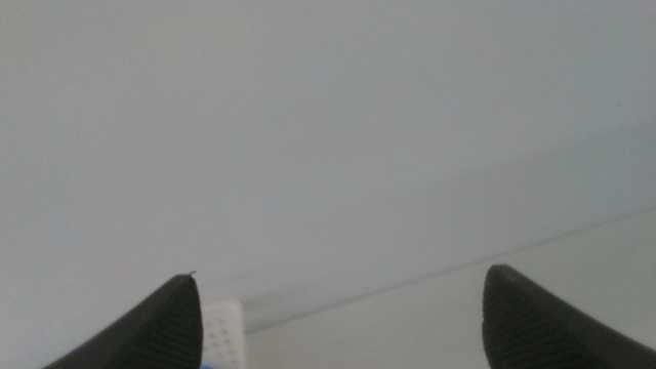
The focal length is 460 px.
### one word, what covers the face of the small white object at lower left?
holes

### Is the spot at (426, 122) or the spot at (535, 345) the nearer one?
the spot at (535, 345)

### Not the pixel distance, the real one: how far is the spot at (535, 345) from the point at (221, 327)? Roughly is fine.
53cm

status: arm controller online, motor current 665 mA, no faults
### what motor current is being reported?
The motor current is 665 mA.

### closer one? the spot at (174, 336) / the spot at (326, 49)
the spot at (174, 336)

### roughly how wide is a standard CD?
A standard CD is about 12 cm across.

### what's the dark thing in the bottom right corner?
a gripper finger

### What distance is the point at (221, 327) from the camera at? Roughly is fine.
58cm

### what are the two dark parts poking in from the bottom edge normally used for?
grasping objects

